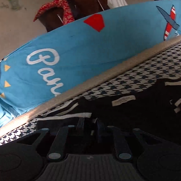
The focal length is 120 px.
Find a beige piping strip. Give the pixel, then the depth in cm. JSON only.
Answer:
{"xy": [104, 77], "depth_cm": 30.0}

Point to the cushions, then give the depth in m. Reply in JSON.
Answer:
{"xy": [80, 48], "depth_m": 0.297}

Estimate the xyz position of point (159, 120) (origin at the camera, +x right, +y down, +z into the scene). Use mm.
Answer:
(103, 45, 154)

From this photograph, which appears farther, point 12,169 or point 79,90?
point 79,90

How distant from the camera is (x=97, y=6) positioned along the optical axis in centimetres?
83.2

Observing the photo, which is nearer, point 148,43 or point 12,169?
point 12,169

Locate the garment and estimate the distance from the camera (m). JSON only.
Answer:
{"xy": [144, 112], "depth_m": 0.174}

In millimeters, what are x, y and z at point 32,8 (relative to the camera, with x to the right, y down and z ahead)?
(-735, -1044, 1126)

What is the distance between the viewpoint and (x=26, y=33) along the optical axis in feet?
3.553

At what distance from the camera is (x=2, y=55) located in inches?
33.30

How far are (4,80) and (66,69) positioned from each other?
0.182 meters

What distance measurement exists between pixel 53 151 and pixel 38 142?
1.6 centimetres

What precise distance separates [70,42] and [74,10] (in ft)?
2.722

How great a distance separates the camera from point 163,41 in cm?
33.6

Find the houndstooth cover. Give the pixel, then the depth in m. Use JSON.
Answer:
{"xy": [177, 61], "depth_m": 0.247}

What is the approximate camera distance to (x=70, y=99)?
0.939 feet

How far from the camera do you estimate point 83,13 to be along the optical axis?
917 millimetres

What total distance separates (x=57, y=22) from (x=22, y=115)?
1.125m

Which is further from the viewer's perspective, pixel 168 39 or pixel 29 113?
pixel 168 39

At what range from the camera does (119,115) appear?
0.188 m

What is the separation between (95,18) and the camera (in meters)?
0.295
